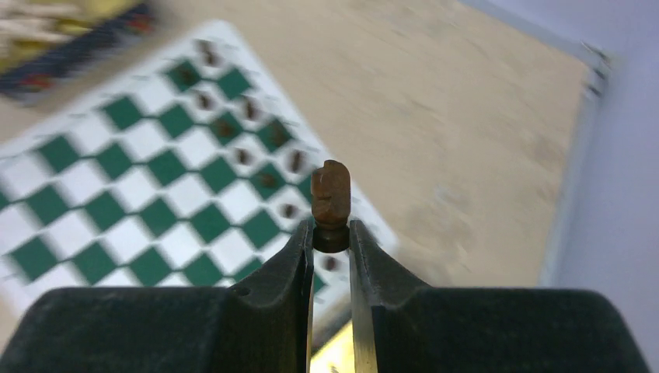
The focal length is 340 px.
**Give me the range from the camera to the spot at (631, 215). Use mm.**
376 mm

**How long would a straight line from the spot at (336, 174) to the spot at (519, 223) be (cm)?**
36.0 cm

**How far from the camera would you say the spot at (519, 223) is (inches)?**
16.3 in

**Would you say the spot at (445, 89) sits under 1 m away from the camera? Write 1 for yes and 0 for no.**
1

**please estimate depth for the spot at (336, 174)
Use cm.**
13.7 cm

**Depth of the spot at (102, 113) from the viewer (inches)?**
13.8 in

